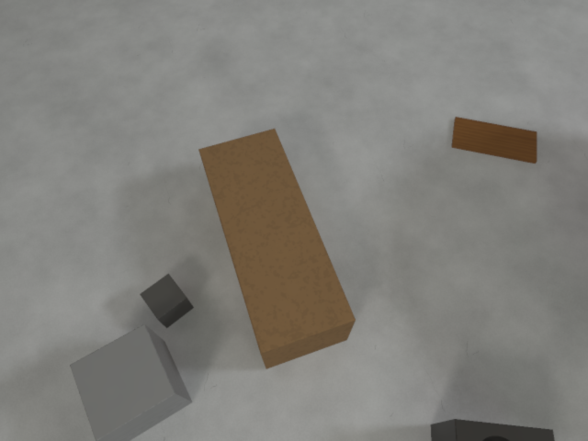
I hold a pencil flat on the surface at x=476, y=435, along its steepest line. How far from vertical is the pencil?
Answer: 90°
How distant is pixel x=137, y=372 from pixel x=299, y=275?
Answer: 4.4 inches
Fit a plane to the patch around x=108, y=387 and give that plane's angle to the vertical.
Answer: 90°
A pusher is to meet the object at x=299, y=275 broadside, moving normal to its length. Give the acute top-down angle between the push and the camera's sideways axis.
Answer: 18°
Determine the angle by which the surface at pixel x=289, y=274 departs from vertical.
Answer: 90°
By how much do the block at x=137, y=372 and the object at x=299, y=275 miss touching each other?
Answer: 2.1 inches
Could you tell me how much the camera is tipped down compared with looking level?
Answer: 62°
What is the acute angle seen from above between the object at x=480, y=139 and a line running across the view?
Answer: 15°
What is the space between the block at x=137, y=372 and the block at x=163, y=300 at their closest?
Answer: 0.4 inches
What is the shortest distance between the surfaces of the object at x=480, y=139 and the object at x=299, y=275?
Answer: 6.1 inches
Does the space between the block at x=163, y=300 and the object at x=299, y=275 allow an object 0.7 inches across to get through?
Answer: yes
